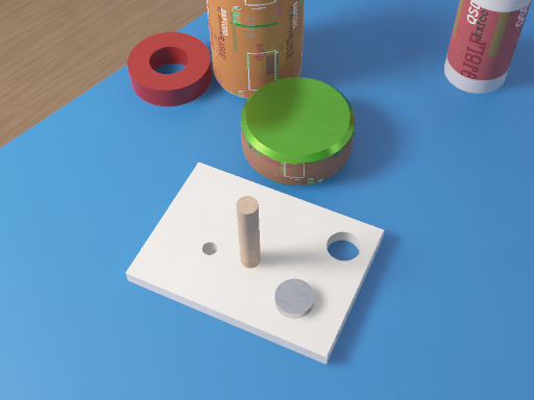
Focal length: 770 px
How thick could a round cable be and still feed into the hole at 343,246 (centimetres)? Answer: 2.4
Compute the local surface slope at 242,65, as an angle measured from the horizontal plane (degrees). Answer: 90
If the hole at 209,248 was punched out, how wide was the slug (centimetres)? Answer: 1.1
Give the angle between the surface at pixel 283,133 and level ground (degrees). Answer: 0
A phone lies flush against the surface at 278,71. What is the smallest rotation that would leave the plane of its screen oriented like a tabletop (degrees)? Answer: 90
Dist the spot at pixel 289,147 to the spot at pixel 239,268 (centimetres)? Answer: 9.6
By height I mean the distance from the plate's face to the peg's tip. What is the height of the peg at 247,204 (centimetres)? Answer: 6.5
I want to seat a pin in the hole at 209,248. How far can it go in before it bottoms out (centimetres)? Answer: 0.9
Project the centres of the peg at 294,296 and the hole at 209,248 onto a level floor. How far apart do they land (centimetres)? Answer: 7.0
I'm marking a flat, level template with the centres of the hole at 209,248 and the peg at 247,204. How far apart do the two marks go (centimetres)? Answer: 3.0
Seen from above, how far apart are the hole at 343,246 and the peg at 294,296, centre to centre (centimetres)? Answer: 5.4
